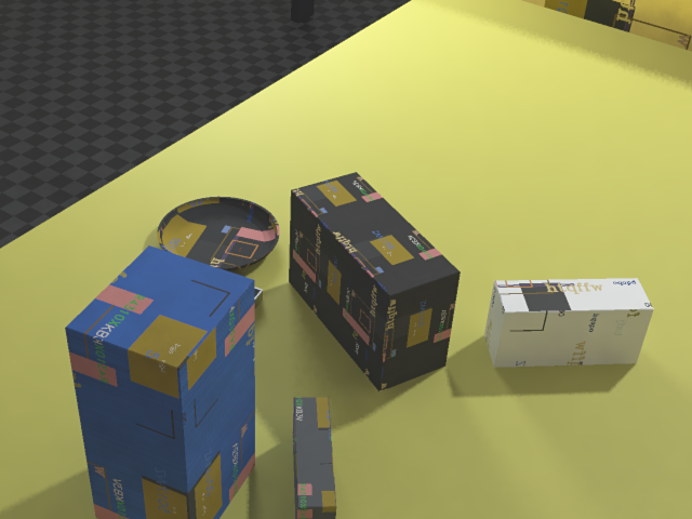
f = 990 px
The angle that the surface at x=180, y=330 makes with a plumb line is 90°.
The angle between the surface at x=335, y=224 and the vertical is 90°.
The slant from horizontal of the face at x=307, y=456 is 0°.
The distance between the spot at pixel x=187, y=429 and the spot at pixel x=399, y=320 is 30 cm.
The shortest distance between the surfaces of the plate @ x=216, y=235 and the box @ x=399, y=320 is 4 cm.
